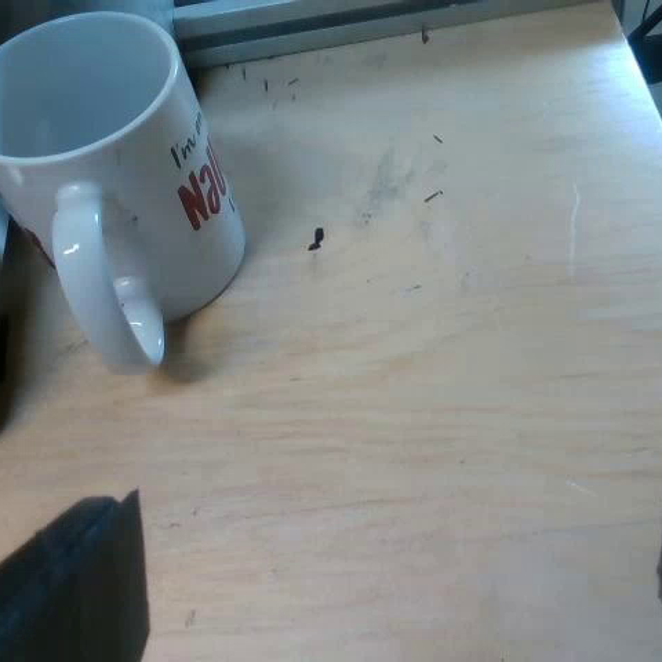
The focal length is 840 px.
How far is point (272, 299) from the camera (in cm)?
35.7
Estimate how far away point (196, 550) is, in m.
0.29
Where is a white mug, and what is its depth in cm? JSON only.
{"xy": [80, 120], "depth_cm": 34.8}
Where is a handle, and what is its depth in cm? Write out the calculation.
Location: (116, 311)
Opposite edges: (66, 187), (140, 371)
Span in pixels = √((140 − 66)² + (371 − 187)²) = 198 px
True span ≈ 6.9 cm
Depth = focal length × true span ÷ span in pixels = 840 × 6.9 ÷ 198 = 29.3 cm
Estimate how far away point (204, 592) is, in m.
0.29
